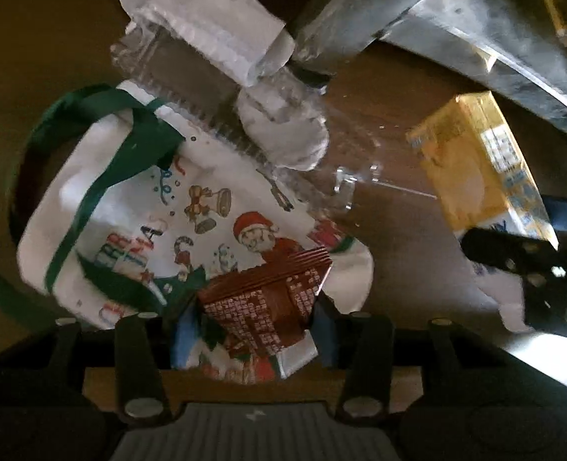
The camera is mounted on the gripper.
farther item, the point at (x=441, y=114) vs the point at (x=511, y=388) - the point at (x=441, y=114)
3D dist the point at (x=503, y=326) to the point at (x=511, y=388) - 29.9 cm
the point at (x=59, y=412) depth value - 5.3 cm
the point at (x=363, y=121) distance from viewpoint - 24.3 cm
